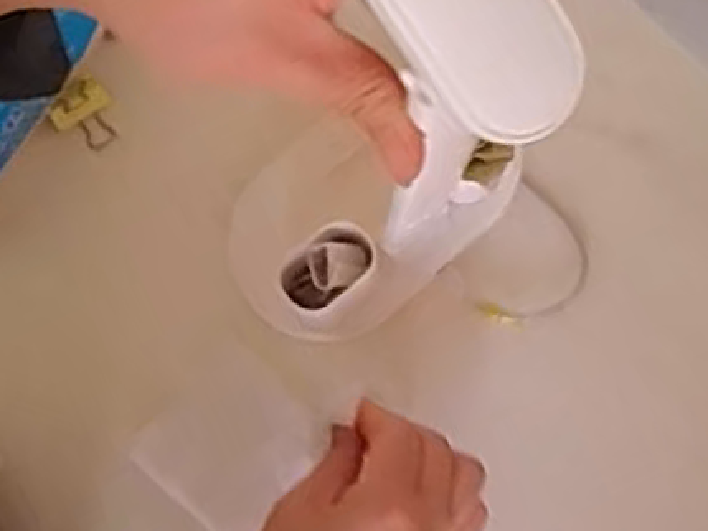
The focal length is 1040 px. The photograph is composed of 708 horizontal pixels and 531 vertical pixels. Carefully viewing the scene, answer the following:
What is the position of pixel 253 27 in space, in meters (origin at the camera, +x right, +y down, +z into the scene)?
(-0.027, -0.066, 0.284)

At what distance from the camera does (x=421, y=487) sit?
1.525 feet

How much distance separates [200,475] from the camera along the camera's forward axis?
541 mm

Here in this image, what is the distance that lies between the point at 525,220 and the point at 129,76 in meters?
0.240

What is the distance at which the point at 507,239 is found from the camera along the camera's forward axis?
0.553m

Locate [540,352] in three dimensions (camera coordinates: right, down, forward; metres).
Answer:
(0.098, 0.044, 0.542)

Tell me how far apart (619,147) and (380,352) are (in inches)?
6.82

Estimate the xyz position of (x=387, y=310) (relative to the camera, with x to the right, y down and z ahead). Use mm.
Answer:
(19, 23, 547)

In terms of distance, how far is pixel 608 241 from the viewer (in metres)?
0.554

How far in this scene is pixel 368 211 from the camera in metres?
0.551

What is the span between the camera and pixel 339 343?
0.546 metres

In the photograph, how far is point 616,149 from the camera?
22.19 inches

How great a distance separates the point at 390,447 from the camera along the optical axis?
1.537 feet

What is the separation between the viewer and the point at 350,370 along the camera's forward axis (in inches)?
21.36
